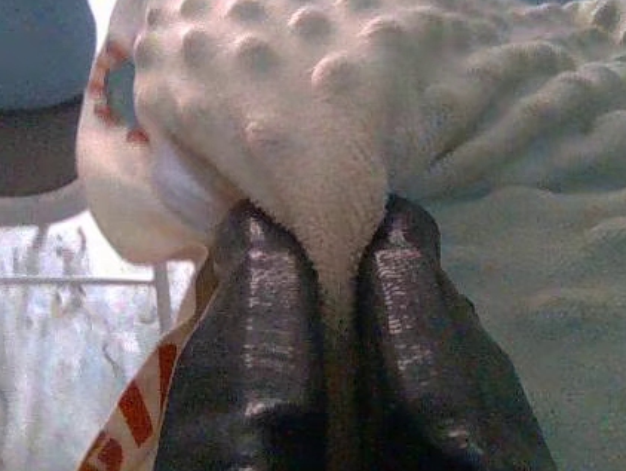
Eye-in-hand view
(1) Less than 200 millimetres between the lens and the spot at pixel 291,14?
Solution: Yes.
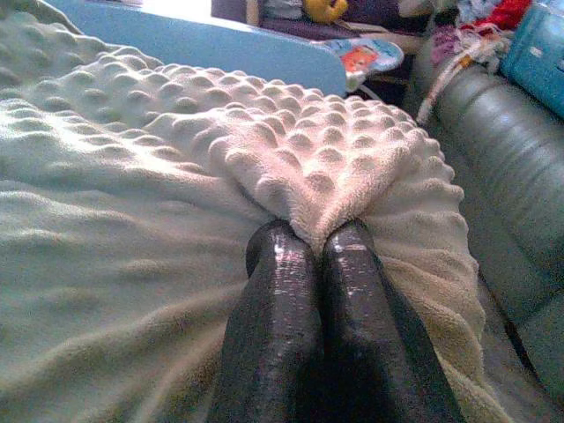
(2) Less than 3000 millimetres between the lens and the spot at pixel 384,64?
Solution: Yes.
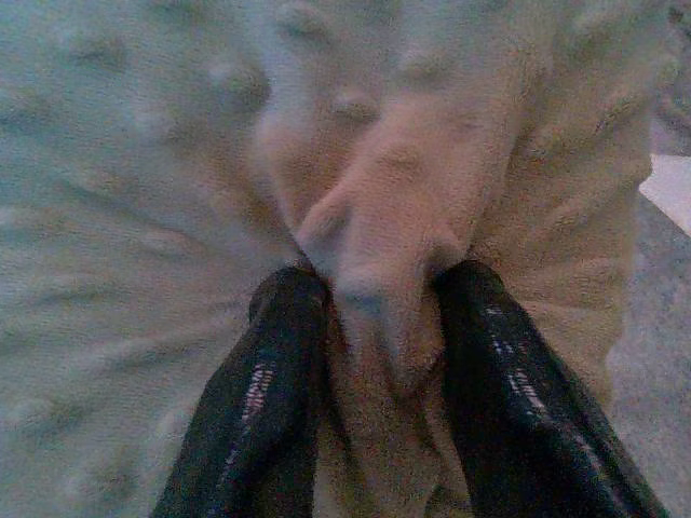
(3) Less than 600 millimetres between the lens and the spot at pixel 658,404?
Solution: Yes.
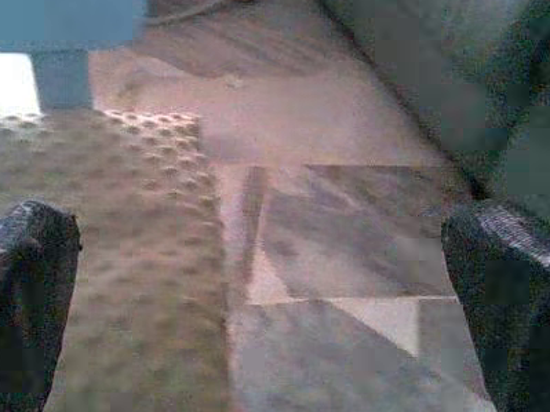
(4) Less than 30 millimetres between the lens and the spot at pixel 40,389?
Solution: No.
